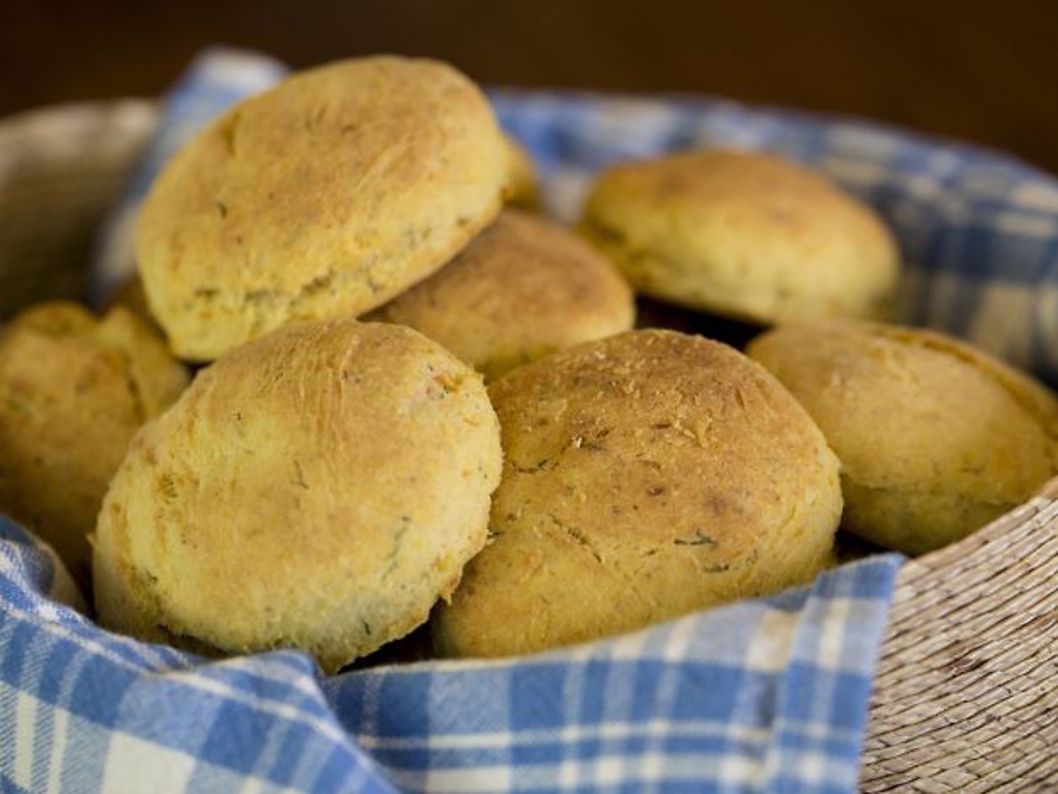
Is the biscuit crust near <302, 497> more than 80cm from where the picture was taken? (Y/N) N
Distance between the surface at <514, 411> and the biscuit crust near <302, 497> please 4.8cm
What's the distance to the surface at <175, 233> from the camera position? 39.0cm
